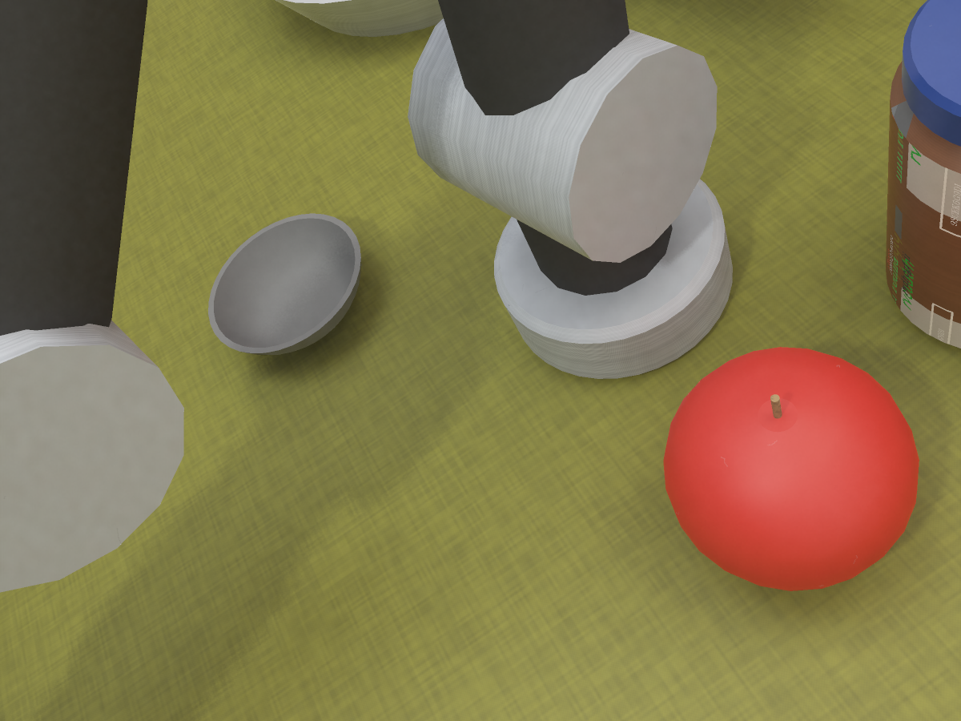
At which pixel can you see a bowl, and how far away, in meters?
(286, 285), 0.470 meters

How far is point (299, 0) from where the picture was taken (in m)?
0.53

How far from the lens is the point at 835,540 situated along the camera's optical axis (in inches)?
10.45

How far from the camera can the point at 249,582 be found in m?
0.39

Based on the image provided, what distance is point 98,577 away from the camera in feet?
1.37

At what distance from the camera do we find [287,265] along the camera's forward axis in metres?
0.47

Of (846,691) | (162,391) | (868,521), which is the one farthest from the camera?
(846,691)

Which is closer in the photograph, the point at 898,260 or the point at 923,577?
the point at 923,577

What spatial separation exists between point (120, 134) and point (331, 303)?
0.24 meters

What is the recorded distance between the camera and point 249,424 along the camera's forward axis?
435 mm

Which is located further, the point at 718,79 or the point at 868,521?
the point at 718,79

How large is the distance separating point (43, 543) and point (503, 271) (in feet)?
0.68

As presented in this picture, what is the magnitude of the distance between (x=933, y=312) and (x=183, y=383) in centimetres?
33.9

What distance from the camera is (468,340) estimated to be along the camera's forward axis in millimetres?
417

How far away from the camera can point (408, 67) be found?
53.8cm

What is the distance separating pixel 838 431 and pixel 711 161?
0.19 metres

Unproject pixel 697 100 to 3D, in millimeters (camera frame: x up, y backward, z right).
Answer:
(86, -305, 72)

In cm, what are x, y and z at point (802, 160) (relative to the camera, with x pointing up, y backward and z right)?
(8.8, -40.7, 14.2)
